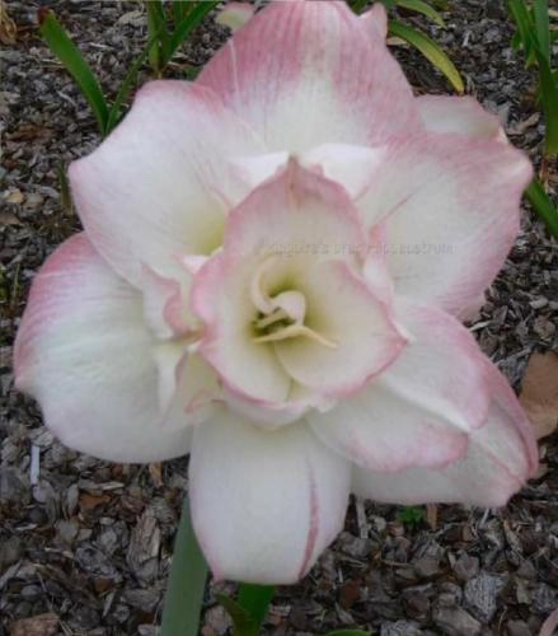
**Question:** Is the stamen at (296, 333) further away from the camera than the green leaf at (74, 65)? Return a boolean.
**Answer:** False

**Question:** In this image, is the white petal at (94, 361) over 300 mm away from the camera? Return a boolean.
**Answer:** True

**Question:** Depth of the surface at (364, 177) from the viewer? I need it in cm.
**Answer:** 41.1 cm or so.

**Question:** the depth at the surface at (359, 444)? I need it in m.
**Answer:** About 0.424 m.

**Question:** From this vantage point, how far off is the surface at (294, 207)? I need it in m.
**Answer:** The surface at (294, 207) sits about 0.413 m away.

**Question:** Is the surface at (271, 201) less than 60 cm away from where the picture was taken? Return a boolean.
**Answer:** True

